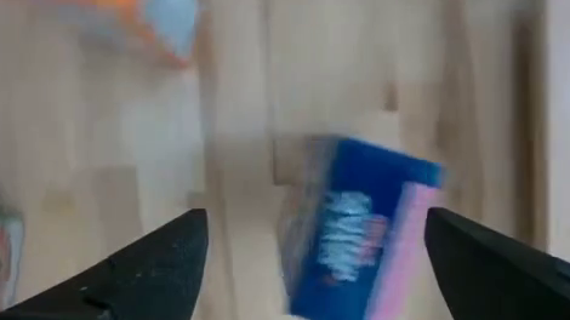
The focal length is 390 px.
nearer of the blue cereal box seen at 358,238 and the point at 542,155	blue cereal box seen at 358,238
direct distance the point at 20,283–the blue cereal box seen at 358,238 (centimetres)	23.7
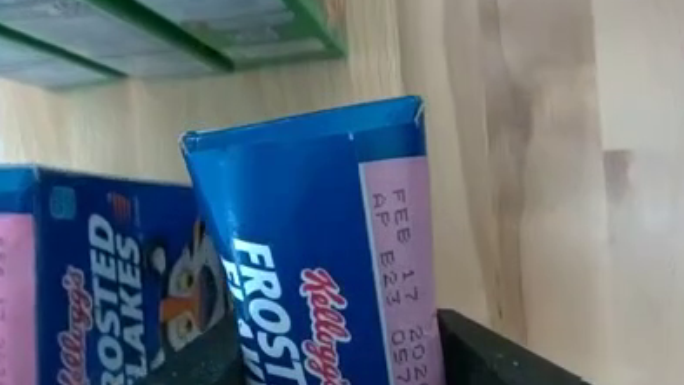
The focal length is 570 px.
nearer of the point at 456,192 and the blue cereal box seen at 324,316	blue cereal box seen at 324,316
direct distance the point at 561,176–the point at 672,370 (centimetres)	8.8
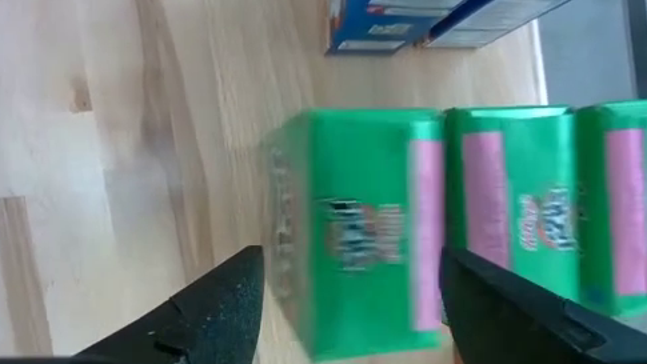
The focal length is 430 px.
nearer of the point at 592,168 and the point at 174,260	point at 592,168
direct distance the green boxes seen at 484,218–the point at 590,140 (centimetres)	5.4
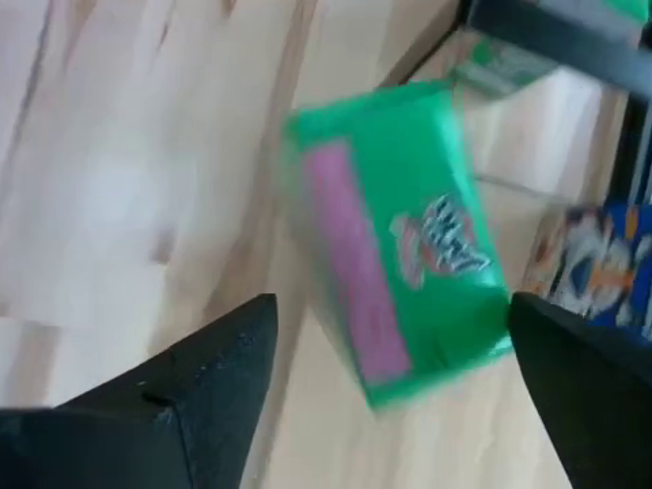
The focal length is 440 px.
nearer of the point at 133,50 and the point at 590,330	point at 590,330
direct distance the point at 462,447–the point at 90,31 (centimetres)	29.9
